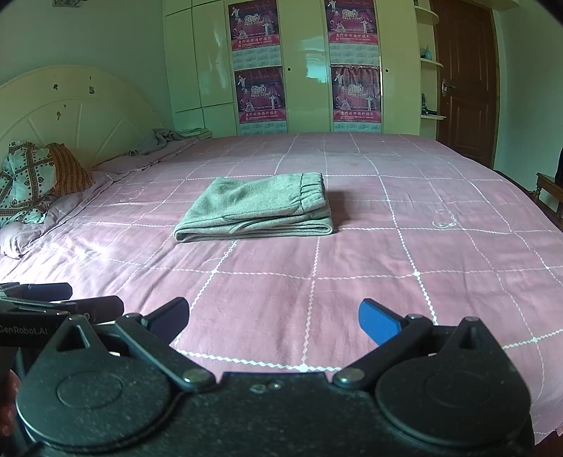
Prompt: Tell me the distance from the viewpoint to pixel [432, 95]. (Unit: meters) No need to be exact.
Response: About 2.01 m

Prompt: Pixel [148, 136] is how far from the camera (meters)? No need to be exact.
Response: About 1.45 m

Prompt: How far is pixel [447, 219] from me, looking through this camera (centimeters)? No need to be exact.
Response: About 49 cm

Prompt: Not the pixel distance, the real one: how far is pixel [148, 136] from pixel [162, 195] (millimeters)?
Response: About 938 mm

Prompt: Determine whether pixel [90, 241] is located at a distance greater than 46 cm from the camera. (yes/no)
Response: Yes

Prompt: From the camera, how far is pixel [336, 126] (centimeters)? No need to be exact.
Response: About 202 cm

